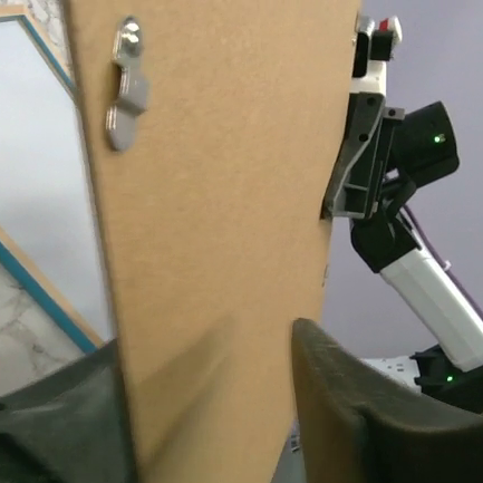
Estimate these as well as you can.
<question>How far from the tips of my gripper is the metal clip @ <134, 105>, in mm? Format: JSON</question>
<answer>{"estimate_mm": 82}</answer>
